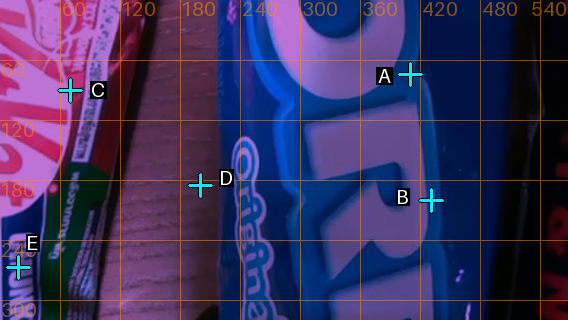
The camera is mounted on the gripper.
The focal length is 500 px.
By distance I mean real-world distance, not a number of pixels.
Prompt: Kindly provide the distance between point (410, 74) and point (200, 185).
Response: 0.058 meters

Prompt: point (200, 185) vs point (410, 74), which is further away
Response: point (200, 185)

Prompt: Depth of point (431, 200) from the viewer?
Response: 0.066 meters

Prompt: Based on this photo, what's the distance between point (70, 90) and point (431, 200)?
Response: 0.067 meters

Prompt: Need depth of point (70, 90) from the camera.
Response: 0.094 meters

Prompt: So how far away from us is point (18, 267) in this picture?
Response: 0.091 meters

